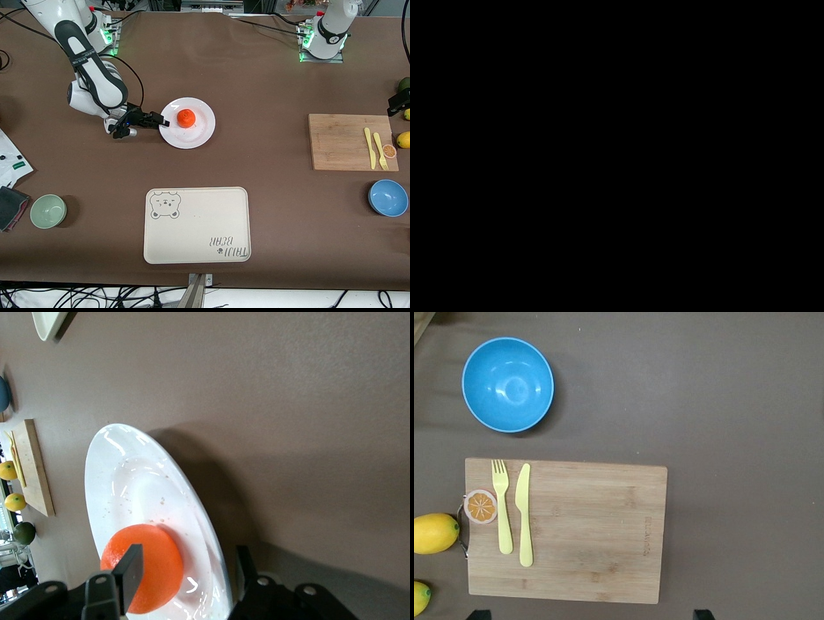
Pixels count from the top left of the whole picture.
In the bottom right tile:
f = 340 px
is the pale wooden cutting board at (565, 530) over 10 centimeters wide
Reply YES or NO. YES
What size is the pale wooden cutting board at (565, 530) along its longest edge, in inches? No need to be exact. 13 inches
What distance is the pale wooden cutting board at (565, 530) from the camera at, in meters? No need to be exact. 0.57 meters
